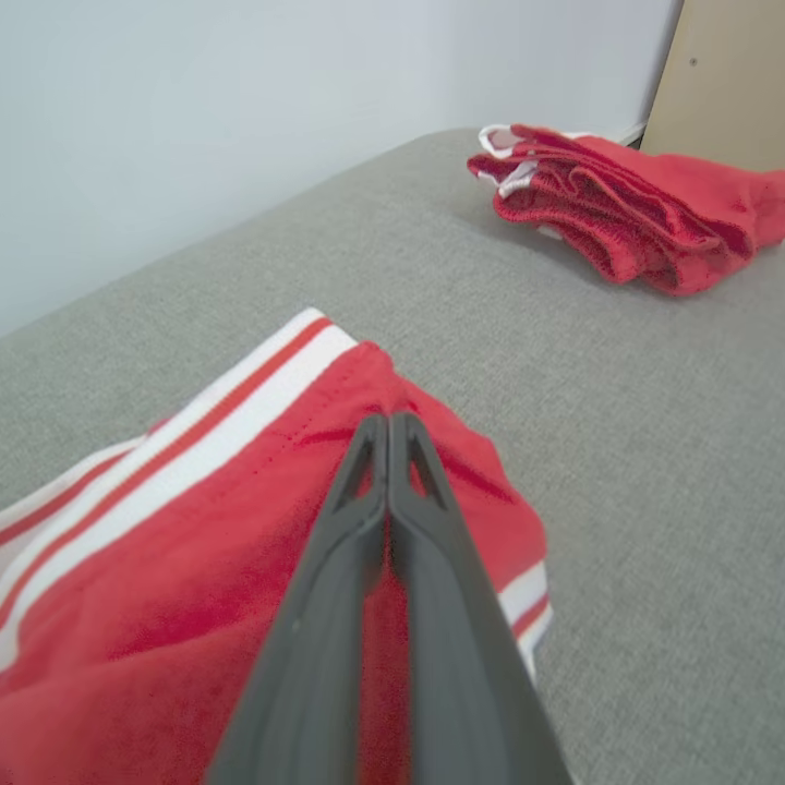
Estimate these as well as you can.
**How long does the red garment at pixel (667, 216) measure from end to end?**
16.7 centimeters

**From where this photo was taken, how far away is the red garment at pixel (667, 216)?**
25.4 centimeters

